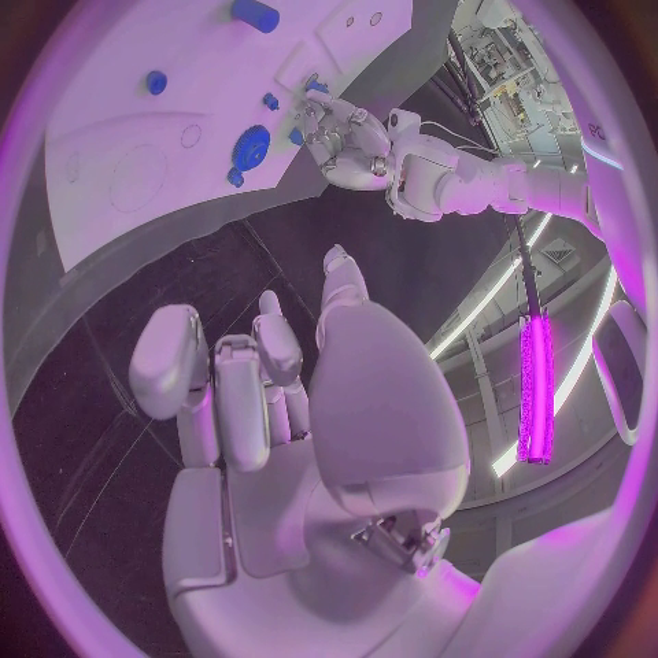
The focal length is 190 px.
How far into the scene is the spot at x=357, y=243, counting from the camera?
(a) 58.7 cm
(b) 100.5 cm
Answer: b
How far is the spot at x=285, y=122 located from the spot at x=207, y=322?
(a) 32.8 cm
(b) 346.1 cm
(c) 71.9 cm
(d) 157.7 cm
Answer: c
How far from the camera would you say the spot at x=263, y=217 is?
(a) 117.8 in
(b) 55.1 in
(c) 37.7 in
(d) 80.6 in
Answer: c
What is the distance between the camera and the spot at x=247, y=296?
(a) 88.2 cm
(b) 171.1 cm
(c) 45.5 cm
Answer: a
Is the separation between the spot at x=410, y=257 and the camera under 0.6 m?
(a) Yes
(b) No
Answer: b
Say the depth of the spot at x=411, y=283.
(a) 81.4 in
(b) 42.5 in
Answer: b
